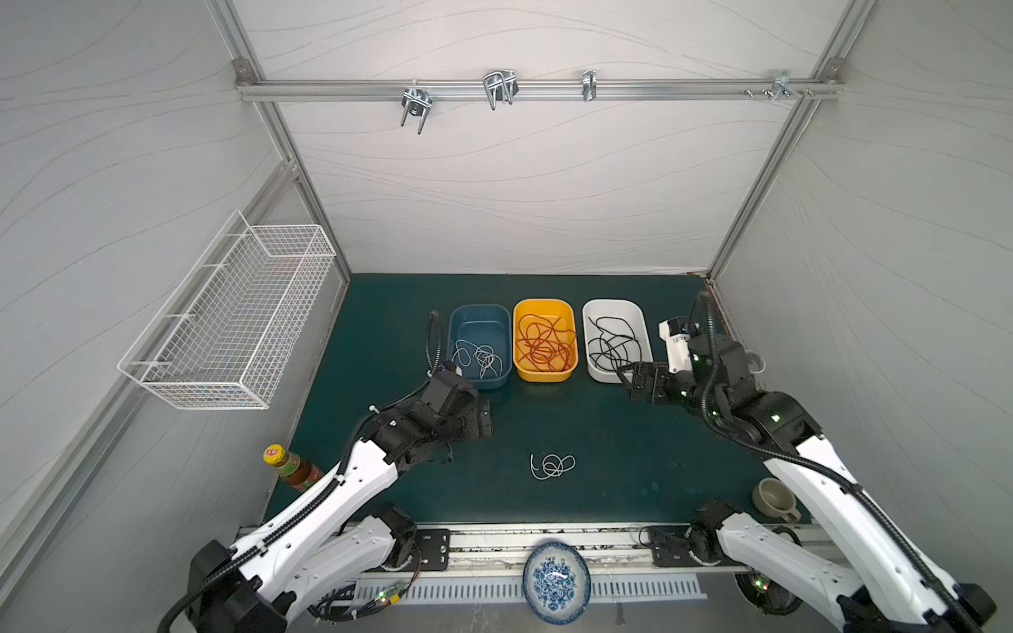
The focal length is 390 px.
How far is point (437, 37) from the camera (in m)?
0.767
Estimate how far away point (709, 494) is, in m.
0.828
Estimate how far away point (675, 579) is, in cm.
72.3
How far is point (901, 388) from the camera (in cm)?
68.2
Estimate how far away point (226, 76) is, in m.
0.754
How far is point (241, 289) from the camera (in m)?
0.744
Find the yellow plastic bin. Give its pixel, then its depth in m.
(546, 332), 1.083 m
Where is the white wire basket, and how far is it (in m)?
(223, 339), 0.686 m
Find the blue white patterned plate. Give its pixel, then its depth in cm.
(556, 583), 70.9 cm
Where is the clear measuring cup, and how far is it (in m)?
(752, 357), 0.823 m
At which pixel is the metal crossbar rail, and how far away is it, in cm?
(246, 90), 78.6 cm
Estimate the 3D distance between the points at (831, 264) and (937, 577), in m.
0.615
